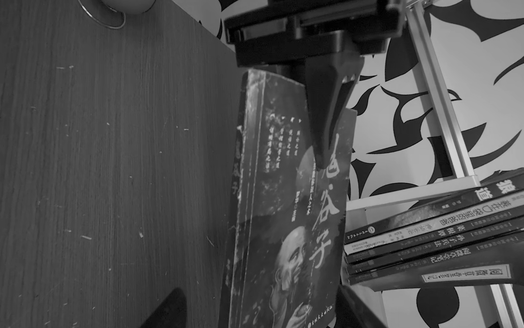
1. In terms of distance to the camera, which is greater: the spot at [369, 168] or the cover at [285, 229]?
The spot at [369, 168]
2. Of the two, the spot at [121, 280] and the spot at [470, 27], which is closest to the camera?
The spot at [121, 280]
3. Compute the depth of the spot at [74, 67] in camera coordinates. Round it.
0.27 metres
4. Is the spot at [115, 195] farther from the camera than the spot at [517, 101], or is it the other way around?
The spot at [517, 101]
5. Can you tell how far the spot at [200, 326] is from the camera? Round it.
0.31 metres
